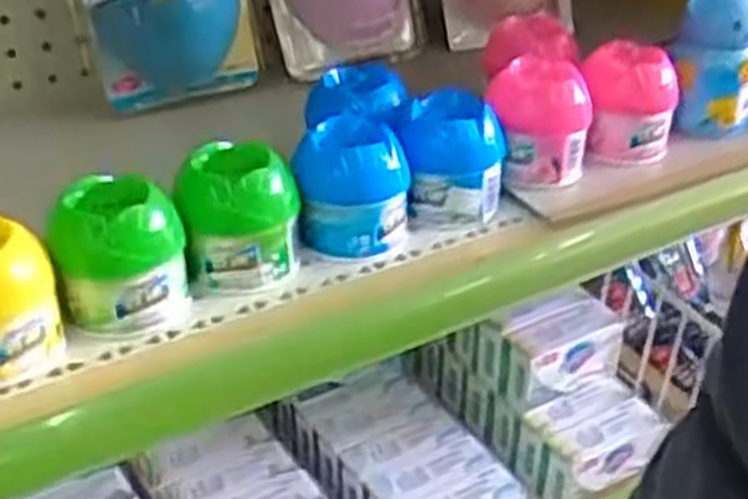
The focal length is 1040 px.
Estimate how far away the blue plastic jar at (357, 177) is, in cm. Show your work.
Endpoints: (350, 112), (350, 259)
True size: about 8.6 cm
Size in the image = 259 - 112 = 147 px
Distance from the camera = focal length * true size / size in the image = 1040 * 8.6 / 147 = 60.8 cm
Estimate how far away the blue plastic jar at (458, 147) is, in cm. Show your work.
Endpoints: (451, 87), (451, 225)
True size: about 8.4 cm
Size in the image = 225 - 87 = 138 px
Distance from the camera = focal length * true size / size in the image = 1040 * 8.4 / 138 = 63.3 cm
